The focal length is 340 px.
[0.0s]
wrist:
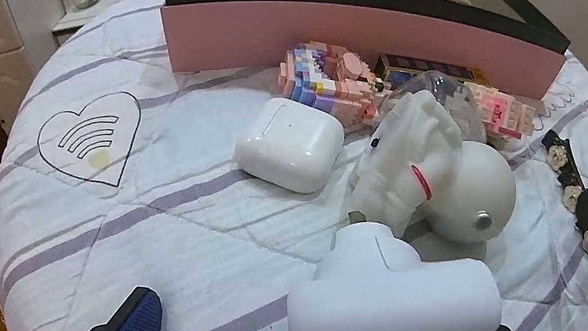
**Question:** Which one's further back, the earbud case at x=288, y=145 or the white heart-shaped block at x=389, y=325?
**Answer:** The earbud case.

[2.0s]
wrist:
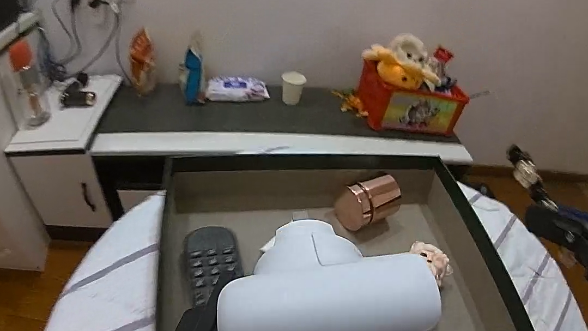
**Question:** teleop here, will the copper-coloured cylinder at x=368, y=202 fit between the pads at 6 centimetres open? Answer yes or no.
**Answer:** Yes.

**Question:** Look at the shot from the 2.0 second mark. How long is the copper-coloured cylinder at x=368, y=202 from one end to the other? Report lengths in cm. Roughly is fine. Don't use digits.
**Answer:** Seven centimetres.

